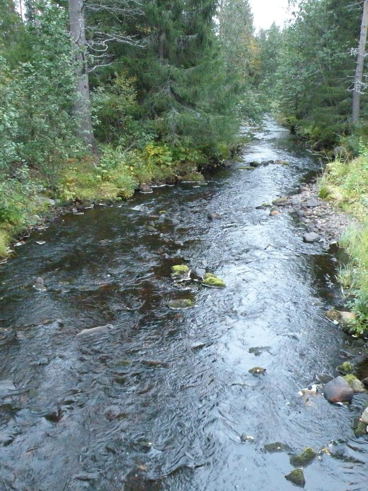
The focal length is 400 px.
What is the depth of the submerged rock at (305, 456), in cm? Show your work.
Edges: (291, 464), (315, 451)
Actual span ≈ 32.5 cm
Span in pixels = sqrt((315 - 291)^2 + (464 - 451)^2) = 27 px
Distance = focal length * actual span / span in pixels = 400 * 32.5 / 27 = 481.5 cm
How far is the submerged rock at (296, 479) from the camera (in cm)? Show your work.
Edges: (285, 477), (304, 477)
Actual span ≈ 22.5 cm
Span in pixels = 304 - 285 = 19 px
Distance = focal length * actual span / span in pixels = 400 * 22.5 / 19 = 473.7 cm
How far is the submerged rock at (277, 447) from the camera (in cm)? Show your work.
Edges: (263, 448), (290, 447)
Actual span ≈ 33.9 cm
Span in pixels = sqrt((290 - 263)^2 + (448 - 447)^2) = 27 px
Distance = focal length * actual span / span in pixels = 400 * 33.9 / 27 = 502.2 cm
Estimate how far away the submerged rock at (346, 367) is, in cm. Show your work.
Edges: (336, 369), (356, 369)
Actual span ≈ 31.7 cm
Span in pixels = 356 - 336 = 20 px
Distance = focal length * actual span / span in pixels = 400 * 31.7 / 20 = 634.0 cm
